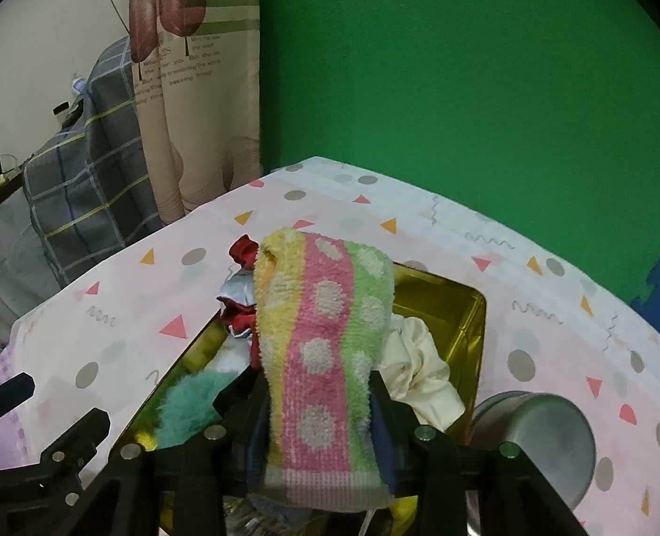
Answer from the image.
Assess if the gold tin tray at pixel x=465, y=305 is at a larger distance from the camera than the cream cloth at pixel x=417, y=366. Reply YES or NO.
YES
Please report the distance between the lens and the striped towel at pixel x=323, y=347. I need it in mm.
103 mm
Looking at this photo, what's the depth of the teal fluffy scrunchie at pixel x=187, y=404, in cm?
14.3 cm
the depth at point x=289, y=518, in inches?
4.0 in
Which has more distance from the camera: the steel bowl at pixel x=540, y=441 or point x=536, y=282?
point x=536, y=282
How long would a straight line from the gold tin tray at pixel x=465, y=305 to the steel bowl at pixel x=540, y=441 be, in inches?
4.8 in
